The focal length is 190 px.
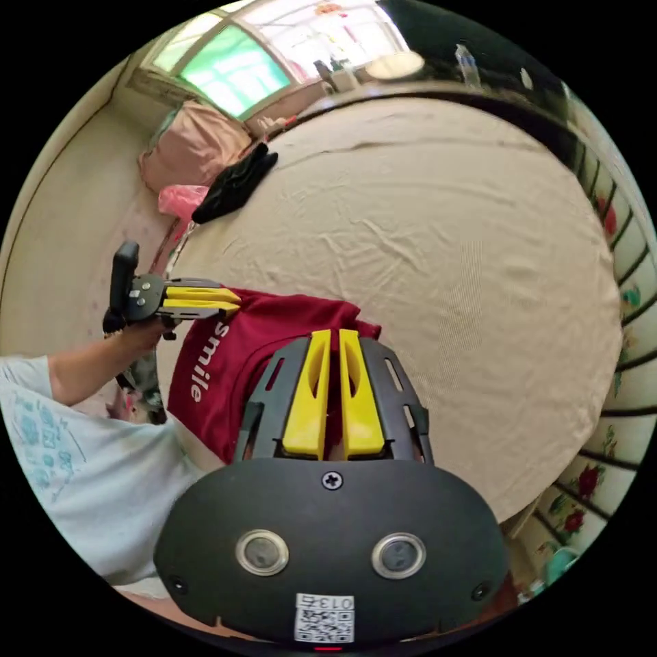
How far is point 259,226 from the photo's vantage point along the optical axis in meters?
0.345

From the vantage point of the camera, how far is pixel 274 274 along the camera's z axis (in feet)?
0.918

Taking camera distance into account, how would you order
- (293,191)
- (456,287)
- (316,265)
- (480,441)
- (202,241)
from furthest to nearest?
(202,241)
(293,191)
(316,265)
(456,287)
(480,441)

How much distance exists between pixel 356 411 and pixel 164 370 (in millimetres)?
571

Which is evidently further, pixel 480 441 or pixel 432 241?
pixel 432 241

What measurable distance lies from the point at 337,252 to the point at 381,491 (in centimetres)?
24.9

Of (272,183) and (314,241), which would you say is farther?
(272,183)

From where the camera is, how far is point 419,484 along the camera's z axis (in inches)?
1.62

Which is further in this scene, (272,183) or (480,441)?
(272,183)

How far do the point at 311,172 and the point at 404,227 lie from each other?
28.4 centimetres

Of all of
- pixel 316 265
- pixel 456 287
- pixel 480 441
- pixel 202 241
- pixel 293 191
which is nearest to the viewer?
pixel 480 441

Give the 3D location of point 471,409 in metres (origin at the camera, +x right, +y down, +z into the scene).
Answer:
(0.127, 0.067, 0.135)

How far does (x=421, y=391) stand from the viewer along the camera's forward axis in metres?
0.160

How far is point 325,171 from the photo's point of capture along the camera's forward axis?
30.9 cm

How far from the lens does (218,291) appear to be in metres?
0.236

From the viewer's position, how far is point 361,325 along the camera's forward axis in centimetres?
18.1

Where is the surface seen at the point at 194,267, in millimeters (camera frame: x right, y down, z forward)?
(-386, -191, 450)

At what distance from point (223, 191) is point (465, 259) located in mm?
575

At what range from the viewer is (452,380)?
0.490ft

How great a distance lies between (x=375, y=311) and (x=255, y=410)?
0.521 feet

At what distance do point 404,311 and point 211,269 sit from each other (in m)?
0.430

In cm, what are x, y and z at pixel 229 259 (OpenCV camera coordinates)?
(-21.4, -16.2, 36.0)

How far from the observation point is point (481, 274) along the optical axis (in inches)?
6.14
